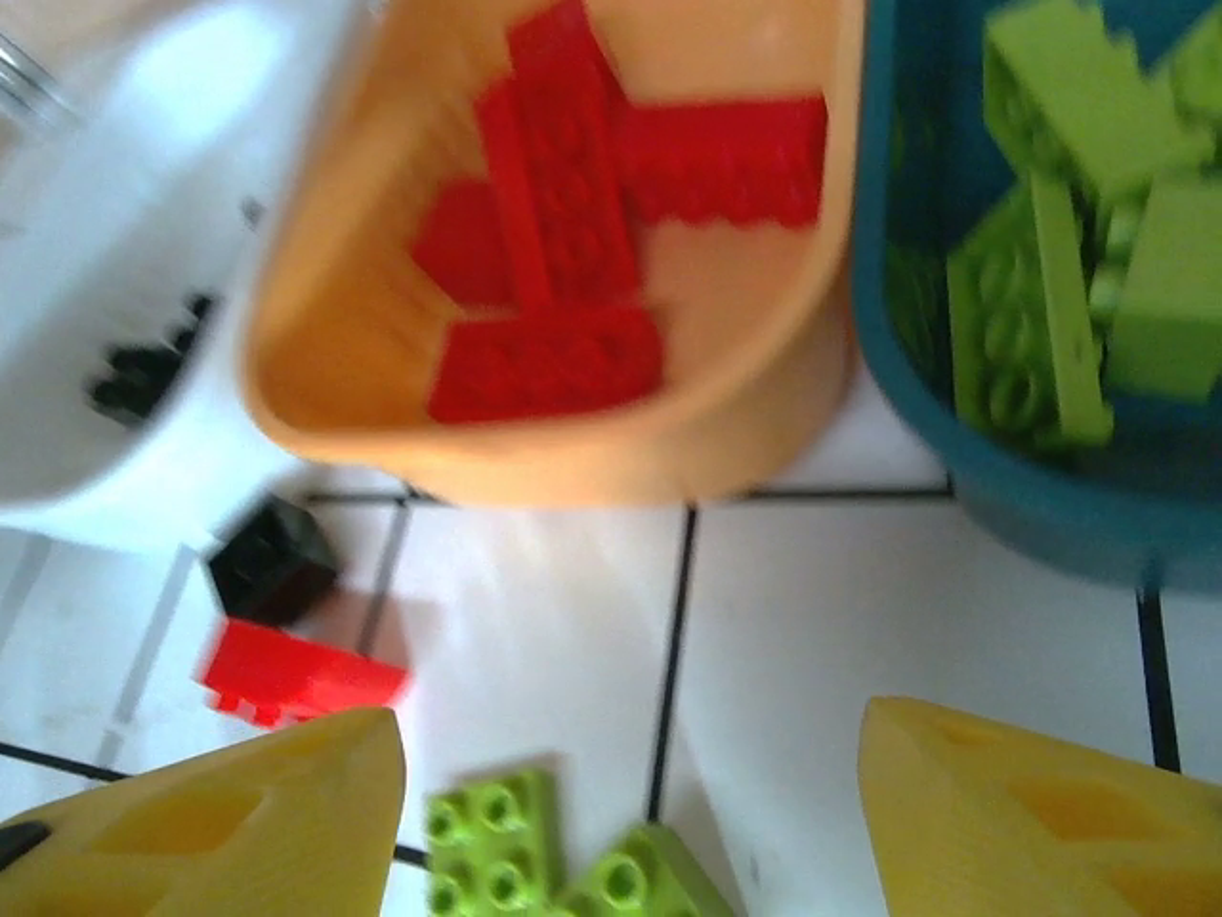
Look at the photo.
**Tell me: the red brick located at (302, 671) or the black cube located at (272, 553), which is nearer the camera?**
the red brick

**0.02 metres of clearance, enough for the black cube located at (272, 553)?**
no

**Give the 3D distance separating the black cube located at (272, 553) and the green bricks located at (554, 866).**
0.126 metres

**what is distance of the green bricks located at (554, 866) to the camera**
0.171 metres

